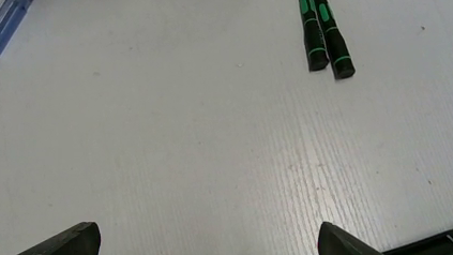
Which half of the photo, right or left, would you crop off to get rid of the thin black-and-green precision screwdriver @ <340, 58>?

right

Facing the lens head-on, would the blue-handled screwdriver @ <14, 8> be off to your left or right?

right

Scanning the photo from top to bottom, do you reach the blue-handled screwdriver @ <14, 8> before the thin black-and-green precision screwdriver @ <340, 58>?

yes

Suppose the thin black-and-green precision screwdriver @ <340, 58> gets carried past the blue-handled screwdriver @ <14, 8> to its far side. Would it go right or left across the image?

left

